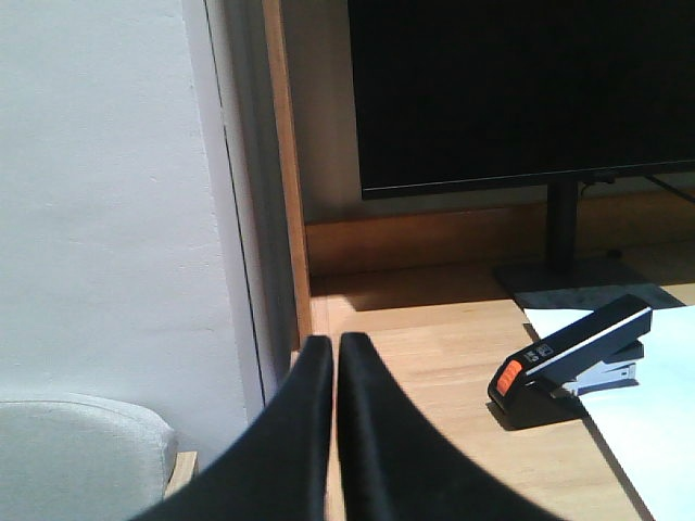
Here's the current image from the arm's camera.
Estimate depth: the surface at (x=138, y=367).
57.0 centimetres.
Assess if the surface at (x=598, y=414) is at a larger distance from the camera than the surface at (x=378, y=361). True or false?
True.
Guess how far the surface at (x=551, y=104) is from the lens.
56.3 centimetres.
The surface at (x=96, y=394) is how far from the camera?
57.6 centimetres.
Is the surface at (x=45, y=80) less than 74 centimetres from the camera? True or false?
True.
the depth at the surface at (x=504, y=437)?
43.8 centimetres.
